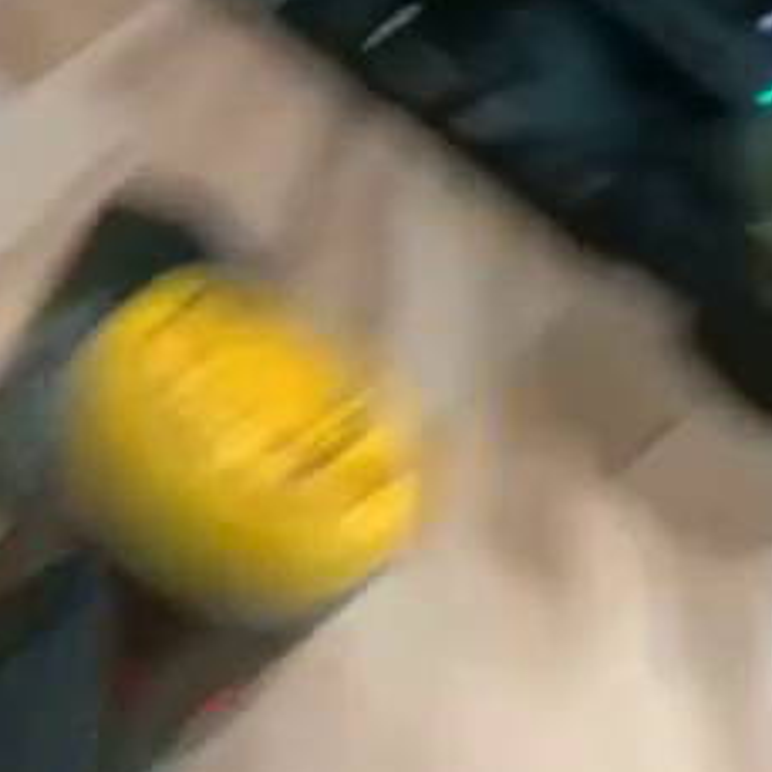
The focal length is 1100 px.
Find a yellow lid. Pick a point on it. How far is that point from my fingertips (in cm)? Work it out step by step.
Where the fingertips would meet: at (424, 606), depth ≈ 11.0 cm
Yellow lid: at (241, 456), depth ≈ 13.5 cm
Ahead = object depth − fingertip depth = 13.5 − 11.0 = 2.5 cm
Right of the fingertips ≈ -2.0 cm
Down from the fingertips ≈ -1.4 cm
Distance = √(ahead² + right² + down²) = √(2.5² + (-2.0)² + (-1.4)²) = 3.5 cm
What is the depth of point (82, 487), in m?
0.137
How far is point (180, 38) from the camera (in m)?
0.567
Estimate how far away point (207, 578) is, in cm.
13.5
